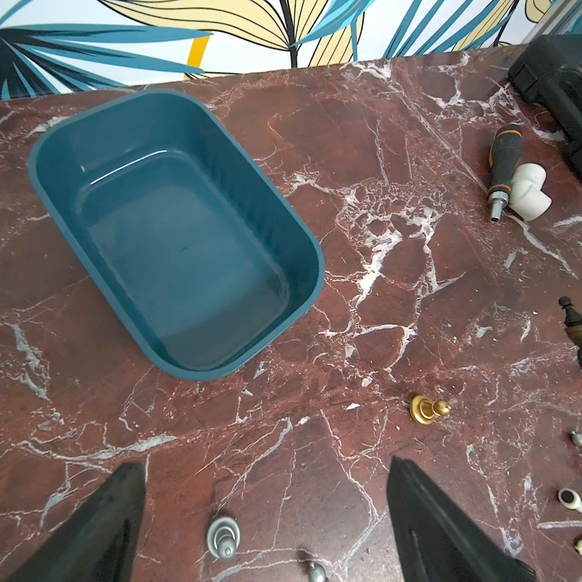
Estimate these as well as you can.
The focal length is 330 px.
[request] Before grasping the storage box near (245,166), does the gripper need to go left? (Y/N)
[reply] Y
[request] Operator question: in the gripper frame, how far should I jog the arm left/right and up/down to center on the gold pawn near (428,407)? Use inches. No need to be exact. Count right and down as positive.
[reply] 6, 6
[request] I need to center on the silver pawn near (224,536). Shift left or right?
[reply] left
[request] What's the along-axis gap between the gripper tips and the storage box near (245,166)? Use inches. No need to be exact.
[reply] 10
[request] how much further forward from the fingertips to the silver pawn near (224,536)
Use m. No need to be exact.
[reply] 0.08
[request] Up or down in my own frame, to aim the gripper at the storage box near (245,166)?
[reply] up
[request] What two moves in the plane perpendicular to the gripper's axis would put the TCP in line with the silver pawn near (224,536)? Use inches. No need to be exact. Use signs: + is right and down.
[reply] -1, 7
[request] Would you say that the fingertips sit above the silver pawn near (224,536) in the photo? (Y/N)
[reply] Y
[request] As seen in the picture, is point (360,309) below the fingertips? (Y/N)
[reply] N
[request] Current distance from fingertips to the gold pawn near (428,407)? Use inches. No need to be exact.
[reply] 10
